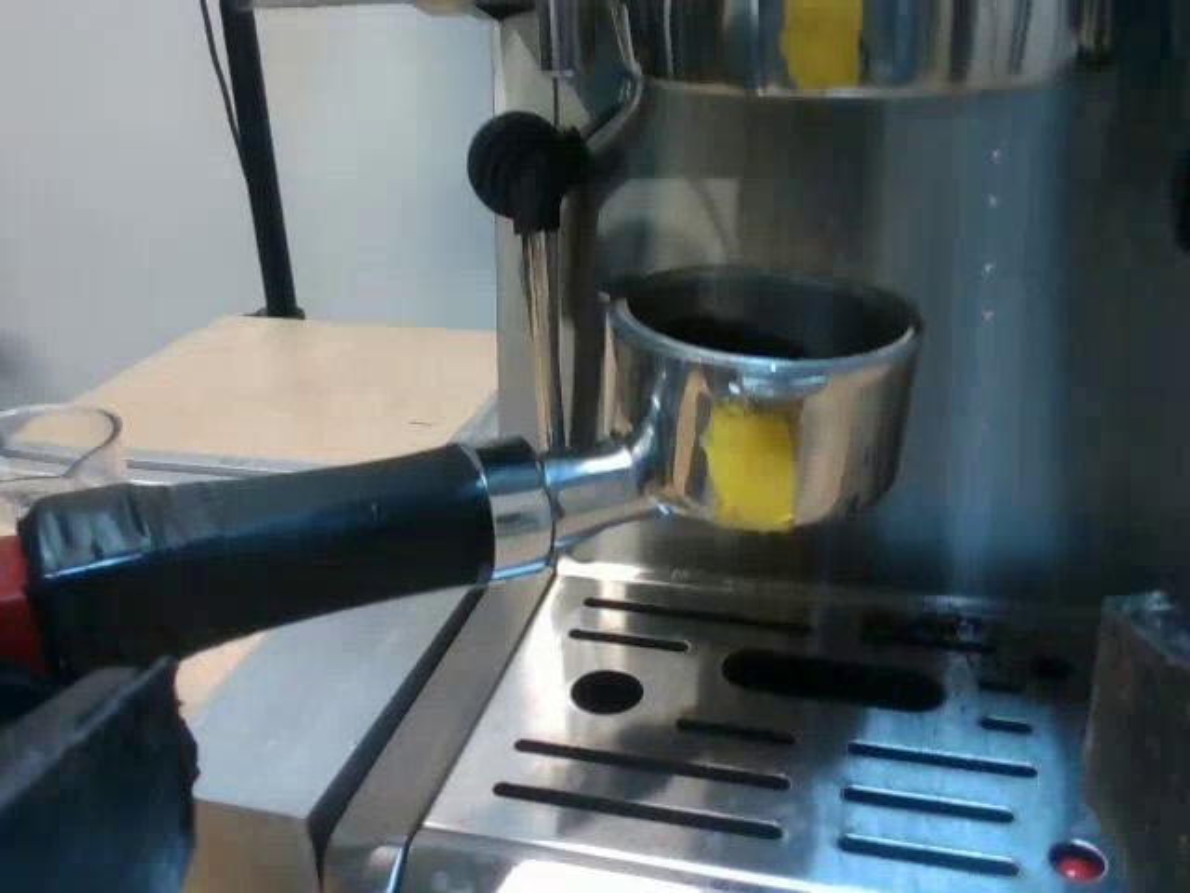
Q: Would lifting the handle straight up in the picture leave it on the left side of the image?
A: yes
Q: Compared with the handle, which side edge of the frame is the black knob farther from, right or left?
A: left
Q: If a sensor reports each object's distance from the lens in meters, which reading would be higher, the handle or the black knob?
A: the black knob
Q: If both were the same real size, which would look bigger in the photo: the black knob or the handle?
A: the handle
